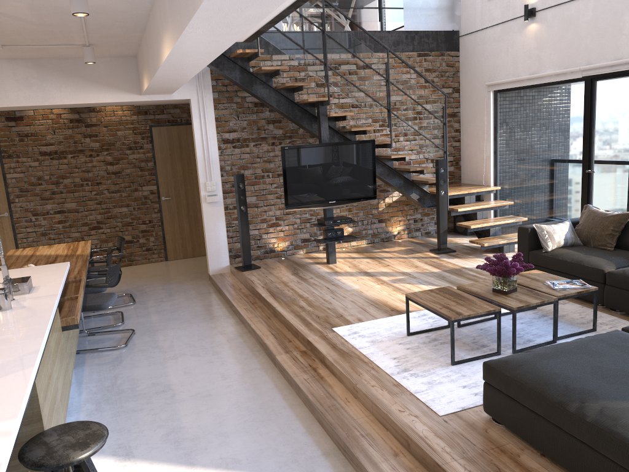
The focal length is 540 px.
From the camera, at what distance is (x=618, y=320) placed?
14.3ft

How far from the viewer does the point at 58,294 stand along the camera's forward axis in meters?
3.62

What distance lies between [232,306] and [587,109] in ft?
14.7

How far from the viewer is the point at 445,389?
11.2 feet

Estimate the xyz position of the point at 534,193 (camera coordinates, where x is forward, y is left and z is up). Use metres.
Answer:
(7.01, -2.83, 0.66)

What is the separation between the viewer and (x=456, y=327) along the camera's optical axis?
4.45m

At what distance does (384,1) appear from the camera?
753cm

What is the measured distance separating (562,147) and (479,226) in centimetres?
133

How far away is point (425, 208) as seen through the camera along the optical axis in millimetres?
8188

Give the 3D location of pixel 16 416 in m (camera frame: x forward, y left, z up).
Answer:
(1.98, 1.08, -0.63)

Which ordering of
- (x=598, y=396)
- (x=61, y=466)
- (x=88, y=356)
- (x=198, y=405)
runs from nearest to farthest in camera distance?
(x=61, y=466)
(x=598, y=396)
(x=198, y=405)
(x=88, y=356)

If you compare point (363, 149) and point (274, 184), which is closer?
point (363, 149)

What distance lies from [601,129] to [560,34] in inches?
47.7

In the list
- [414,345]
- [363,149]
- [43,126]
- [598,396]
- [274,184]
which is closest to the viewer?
[598,396]

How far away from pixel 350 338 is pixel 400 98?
11.6ft

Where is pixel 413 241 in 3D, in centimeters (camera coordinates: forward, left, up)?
(790, -144, 4)

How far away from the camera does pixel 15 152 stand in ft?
25.3

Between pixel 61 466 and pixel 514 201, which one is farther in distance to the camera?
pixel 514 201

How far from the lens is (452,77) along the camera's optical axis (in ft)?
26.2

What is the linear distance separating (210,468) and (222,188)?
175 inches

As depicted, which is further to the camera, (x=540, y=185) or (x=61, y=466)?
(x=540, y=185)

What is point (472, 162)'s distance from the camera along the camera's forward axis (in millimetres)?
8013

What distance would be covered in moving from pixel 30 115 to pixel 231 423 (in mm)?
6154
